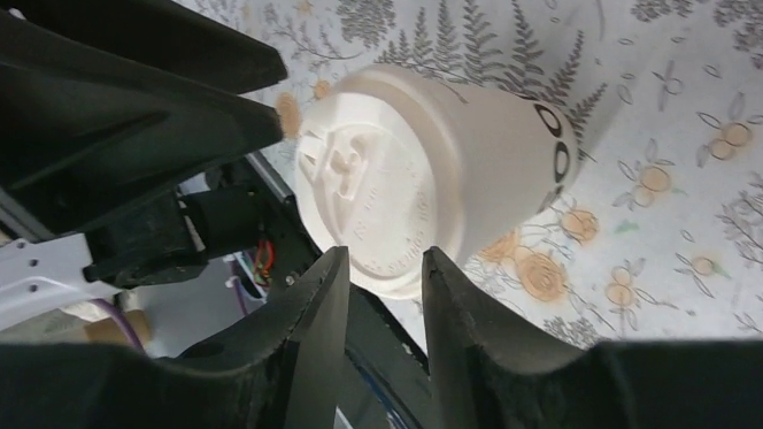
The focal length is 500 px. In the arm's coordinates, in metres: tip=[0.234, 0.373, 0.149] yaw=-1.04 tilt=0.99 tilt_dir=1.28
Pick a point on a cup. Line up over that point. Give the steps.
Cup: at (434, 160)
Where the gripper would land: (457, 226)
Error right in the image ~ -0.002 m
Error up in the image ~ 0.024 m
Image right, in the arm's axes = (cos(yaw), sin(yaw)) = (cos(-1.04), sin(-1.04)) = (0.506, -0.862)
Image up, in the arm's axes = (-sin(yaw), cos(yaw)) = (0.862, 0.506)
Move = error right * image right + error up * image up = -0.002 * (0.506, -0.862) + 0.024 * (0.862, 0.506) = (0.020, 0.014) m
Target = tip + move = (0.234, 0.373) + (0.020, 0.014) = (0.254, 0.387) m
Distance to move = sqrt(0.020**2 + 0.014**2) = 0.024 m
Lined up before the move (within 0.02 m)? 0.024 >= 0.02, so no
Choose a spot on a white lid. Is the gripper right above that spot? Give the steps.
White lid: at (363, 175)
Where the gripper would land: (457, 226)
Error right in the image ~ -0.035 m
Error up in the image ~ 0.015 m
Image right, in the arm's axes = (cos(yaw), sin(yaw)) = (cos(-1.04), sin(-1.04)) = (0.506, -0.862)
Image up, in the arm's axes = (-sin(yaw), cos(yaw)) = (0.862, 0.506)
Move = error right * image right + error up * image up = -0.035 * (0.506, -0.862) + 0.015 * (0.862, 0.506) = (-0.005, 0.038) m
Target = tip + move = (0.234, 0.373) + (-0.005, 0.038) = (0.229, 0.411) m
Distance to move = sqrt((-0.005)**2 + 0.038**2) = 0.038 m
Lined up (within 0.02 m)? 0.038 >= 0.02, so no
